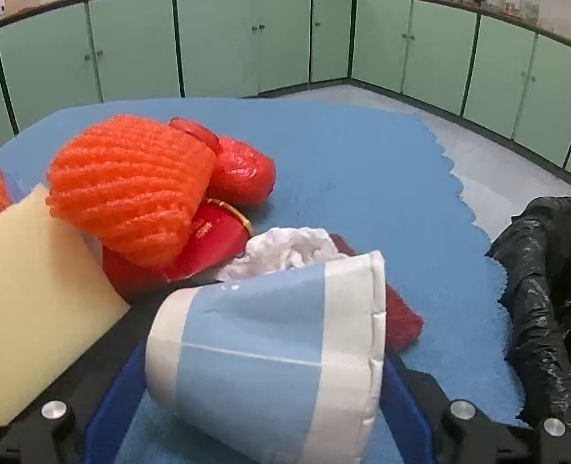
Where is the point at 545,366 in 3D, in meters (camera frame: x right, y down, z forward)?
(0.119, 0.058, 0.118)

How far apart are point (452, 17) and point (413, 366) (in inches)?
81.47

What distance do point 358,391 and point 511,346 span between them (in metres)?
0.11

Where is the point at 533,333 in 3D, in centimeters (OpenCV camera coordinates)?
(12.2, 4.6, 13.5)

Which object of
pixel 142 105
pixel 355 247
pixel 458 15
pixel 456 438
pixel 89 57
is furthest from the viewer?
pixel 458 15

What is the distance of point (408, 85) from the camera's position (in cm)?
196.8

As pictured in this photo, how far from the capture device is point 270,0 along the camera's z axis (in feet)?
5.16

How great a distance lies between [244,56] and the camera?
1.68 metres

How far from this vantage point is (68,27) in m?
1.03

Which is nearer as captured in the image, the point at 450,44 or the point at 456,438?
the point at 456,438

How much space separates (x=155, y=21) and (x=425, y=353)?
163.7 cm

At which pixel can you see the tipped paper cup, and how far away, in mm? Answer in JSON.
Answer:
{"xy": [274, 369], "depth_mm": 89}

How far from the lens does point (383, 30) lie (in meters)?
1.90

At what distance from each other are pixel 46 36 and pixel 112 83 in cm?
39.1

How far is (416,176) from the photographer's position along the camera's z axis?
27.3 centimetres

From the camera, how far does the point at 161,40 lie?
1352 millimetres

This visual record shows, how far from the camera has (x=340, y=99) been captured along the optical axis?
1.99 metres

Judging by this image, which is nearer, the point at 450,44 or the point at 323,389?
the point at 323,389
